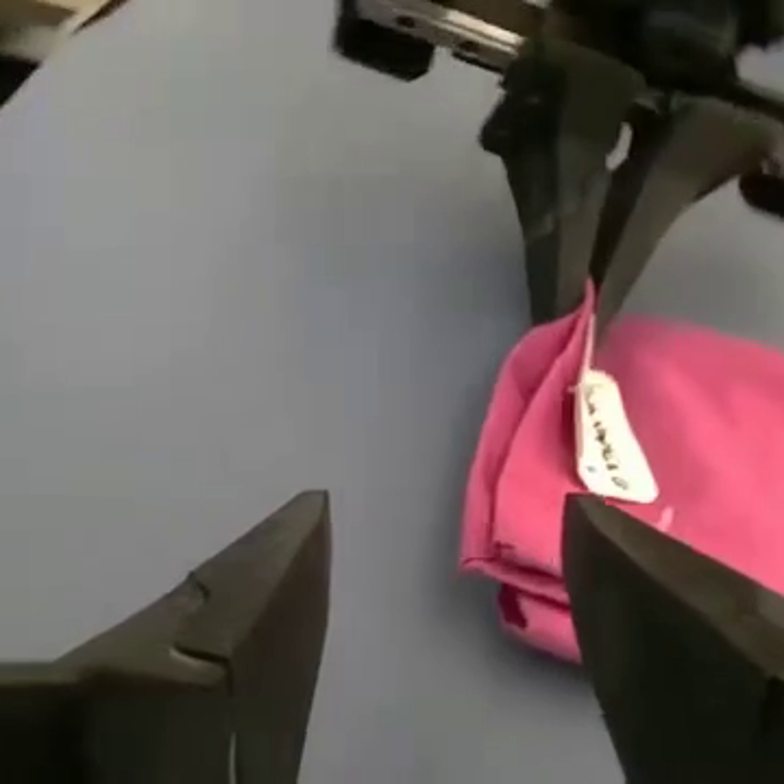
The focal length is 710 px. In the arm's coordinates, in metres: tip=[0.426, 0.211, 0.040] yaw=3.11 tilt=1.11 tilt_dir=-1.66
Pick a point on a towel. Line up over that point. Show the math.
Towel: at (774, 491)
Going straight down, the gripper lands at: (403, 640)
Error right in the image ≈ 0.101 m
Error up in the image ≈ 0.048 m
Image right, in the arm's axes = (cos(yaw), sin(yaw)) = (cos(3.11), sin(3.11)) = (-1.000, 0.032)
Image up, in the arm's axes = (-sin(yaw), cos(yaw)) = (-0.032, -1.000)
Move = error right · image right + error up · image up = 0.101 · (-1.000, 0.032) + 0.048 · (-0.032, -1.000) = (-0.103, -0.045) m
New position = tip + move = (0.426, 0.211) + (-0.103, -0.045) = (0.323, 0.166) m
Length of the move = √((-0.103)² + (-0.045)²) = 0.112 m
Already lined up (within 0.02 m)? 0.112 ≥ 0.02, so no
